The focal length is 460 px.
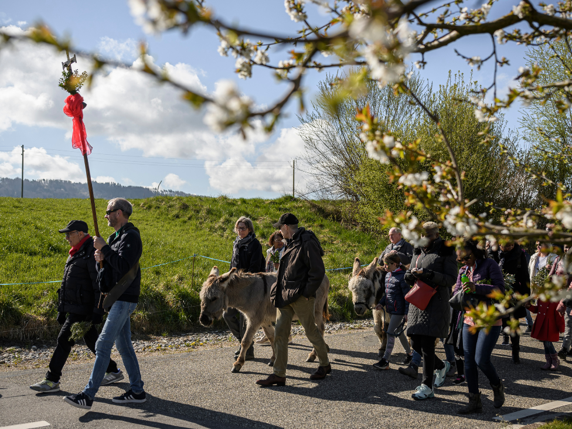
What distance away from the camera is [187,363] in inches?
292

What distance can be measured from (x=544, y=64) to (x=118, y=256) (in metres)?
18.3

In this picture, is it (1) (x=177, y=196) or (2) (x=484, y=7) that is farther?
(1) (x=177, y=196)

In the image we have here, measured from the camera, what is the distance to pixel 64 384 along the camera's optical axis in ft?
20.3

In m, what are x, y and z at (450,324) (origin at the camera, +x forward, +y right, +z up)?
(6.92, 2.48, -1.66)

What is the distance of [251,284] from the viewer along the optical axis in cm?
733

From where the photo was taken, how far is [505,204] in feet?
66.5

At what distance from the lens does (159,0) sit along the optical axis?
5.65 feet

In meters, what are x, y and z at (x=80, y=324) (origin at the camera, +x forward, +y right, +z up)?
(5.69, -2.49, -1.34)

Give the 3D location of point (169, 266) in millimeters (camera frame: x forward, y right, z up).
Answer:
(13058, -3247, -1469)

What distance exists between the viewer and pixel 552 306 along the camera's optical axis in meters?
7.03

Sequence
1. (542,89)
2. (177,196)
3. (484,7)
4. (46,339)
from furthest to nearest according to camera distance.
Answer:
(177,196) > (46,339) > (484,7) > (542,89)

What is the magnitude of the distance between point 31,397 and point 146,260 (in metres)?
8.07

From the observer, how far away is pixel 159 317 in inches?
389

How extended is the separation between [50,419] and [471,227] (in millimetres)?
4852

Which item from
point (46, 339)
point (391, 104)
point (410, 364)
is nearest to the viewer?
point (410, 364)

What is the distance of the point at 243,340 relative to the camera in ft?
23.4

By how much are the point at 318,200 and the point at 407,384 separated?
770 inches

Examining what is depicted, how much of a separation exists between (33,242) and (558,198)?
1483 cm

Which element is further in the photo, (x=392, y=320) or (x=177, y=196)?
(x=177, y=196)

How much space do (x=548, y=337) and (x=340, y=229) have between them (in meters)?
15.7

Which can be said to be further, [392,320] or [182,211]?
[182,211]

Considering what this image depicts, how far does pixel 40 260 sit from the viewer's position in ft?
40.7
